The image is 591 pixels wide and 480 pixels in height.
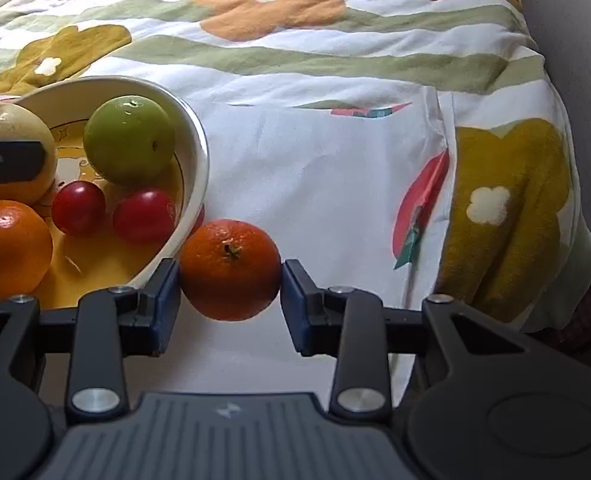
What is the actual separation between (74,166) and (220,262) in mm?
197

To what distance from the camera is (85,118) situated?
293 mm

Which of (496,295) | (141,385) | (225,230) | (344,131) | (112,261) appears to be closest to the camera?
(225,230)

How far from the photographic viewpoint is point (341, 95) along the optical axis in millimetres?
561

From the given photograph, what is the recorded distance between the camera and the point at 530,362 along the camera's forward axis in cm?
6.9

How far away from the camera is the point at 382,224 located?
24.6 centimetres

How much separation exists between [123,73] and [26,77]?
22.2cm

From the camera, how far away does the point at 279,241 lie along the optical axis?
24.7cm

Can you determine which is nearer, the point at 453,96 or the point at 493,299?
the point at 493,299

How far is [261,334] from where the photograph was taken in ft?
0.718

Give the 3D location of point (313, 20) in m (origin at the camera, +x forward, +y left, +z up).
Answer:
(0.682, -0.039, 0.357)

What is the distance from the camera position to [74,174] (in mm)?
269

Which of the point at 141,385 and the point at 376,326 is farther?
the point at 141,385

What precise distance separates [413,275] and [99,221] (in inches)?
6.60

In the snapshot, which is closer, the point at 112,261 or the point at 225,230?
the point at 225,230

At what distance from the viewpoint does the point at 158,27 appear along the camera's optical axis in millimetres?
684

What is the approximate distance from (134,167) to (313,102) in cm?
36.5

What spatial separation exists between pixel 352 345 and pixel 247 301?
5.9cm

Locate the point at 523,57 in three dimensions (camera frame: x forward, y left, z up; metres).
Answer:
(0.572, -0.351, 0.251)

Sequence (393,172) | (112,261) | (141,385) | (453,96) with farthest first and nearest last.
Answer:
(453,96) → (393,172) → (112,261) → (141,385)

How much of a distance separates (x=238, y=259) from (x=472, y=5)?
2.375ft

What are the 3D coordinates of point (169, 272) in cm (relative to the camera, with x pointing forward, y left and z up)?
(12.2, 3.4, -1.0)

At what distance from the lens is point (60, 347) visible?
0.088m
